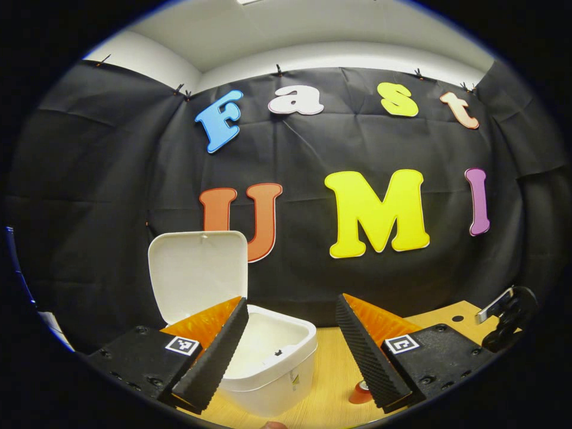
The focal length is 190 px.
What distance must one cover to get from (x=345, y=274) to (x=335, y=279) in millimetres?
33

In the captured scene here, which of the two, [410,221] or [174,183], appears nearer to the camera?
[410,221]

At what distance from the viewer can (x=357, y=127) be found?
0.579 meters

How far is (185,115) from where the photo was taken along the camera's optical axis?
0.734 m

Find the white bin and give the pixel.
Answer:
[273,366]

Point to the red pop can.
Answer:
(359, 393)

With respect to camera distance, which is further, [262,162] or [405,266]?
[262,162]

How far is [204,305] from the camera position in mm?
273

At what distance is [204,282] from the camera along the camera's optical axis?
0.909 feet

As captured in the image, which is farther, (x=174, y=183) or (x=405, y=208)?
(x=174, y=183)

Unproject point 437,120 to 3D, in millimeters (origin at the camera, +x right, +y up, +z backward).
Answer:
(610, 445, -501)

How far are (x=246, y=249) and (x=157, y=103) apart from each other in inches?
36.88

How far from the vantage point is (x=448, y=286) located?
460mm

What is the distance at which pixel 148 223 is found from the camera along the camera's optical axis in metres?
0.641

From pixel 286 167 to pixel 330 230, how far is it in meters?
0.278

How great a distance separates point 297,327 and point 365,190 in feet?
1.506

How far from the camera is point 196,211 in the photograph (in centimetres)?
66.1

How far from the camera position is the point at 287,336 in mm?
289

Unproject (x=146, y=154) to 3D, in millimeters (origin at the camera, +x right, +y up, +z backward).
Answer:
(-614, 301, -631)
